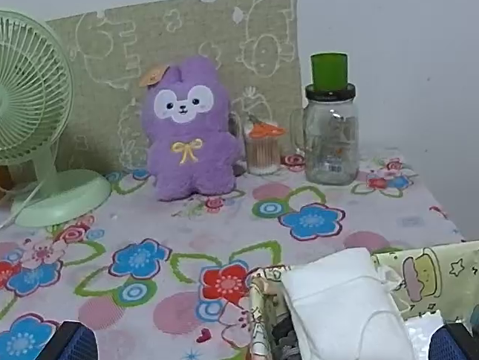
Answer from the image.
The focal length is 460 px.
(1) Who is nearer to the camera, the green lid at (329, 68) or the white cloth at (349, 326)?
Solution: The white cloth is closest.
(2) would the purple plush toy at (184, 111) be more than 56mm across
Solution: yes
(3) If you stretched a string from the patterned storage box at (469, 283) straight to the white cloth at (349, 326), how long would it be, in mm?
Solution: Roughly 147mm.
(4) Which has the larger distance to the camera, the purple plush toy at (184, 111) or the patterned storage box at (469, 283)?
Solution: The purple plush toy is the more distant one.
